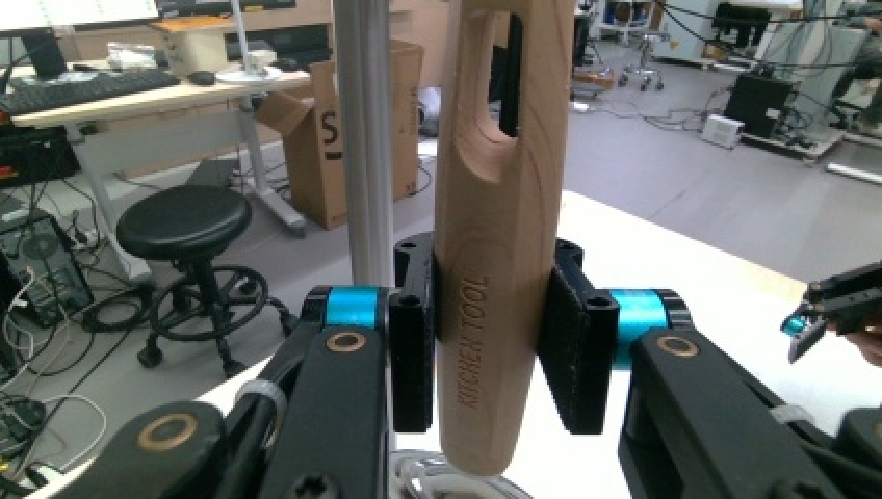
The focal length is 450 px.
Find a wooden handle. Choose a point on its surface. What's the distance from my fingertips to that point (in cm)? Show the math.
Where the fingertips would meet: pixel (479, 279), depth: about 11.4 cm
Wooden handle: pixel (500, 171), depth: about 8.2 cm
Ahead = object depth - fingertip depth = 8.2 - 11.4 = -3.2 cm
Right of the fingertips: about 0.1 cm
Down from the fingertips: about -2.2 cm
Distance = sqrt(ahead^2 + right^2 + down^2) = sqrt((-3.2)^2 + 0.1^2 + (-2.2)^2) = 3.9 cm
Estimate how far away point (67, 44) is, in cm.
146.7
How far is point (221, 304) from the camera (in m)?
1.306
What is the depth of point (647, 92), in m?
3.789
